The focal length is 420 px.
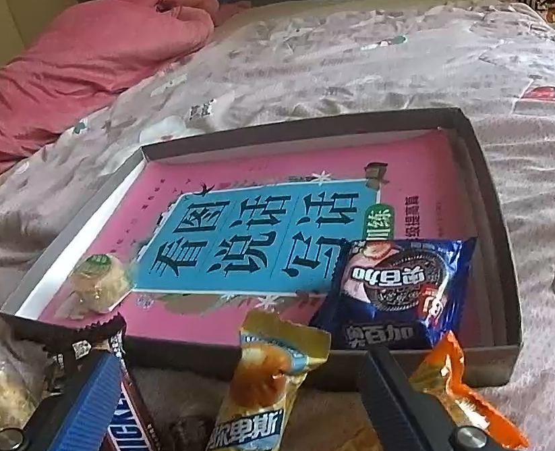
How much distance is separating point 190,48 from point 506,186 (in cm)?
92.4

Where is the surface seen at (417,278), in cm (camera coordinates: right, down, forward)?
(6.4, 2.3, 17.9)

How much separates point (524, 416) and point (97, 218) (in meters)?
0.336

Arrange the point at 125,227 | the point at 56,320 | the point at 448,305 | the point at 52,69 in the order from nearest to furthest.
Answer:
the point at 448,305 → the point at 56,320 → the point at 125,227 → the point at 52,69

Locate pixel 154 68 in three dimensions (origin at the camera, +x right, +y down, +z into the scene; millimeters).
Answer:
(-285, -375, 901)

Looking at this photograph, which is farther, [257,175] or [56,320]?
[257,175]

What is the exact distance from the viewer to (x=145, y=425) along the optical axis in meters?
0.167

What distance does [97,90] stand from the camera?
30.87 inches

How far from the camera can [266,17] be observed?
149.3 centimetres

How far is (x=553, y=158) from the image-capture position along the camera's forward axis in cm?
26.2

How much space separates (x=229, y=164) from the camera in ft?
1.225

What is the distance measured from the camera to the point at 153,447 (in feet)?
0.539

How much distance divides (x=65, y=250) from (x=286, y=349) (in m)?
0.229

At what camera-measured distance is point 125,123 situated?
58.0 centimetres

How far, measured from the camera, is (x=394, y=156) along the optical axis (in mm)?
312

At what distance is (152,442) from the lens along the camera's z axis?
0.541 ft

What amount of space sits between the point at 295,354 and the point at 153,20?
0.889 m

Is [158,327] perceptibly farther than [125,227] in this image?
No

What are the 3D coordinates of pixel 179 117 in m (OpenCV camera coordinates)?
(-0.123, -0.139, 0.509)

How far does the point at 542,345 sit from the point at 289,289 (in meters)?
0.142

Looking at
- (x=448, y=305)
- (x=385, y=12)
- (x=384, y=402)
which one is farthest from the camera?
(x=385, y=12)

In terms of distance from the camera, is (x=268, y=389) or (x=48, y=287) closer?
(x=268, y=389)

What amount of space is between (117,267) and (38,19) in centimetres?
293.3
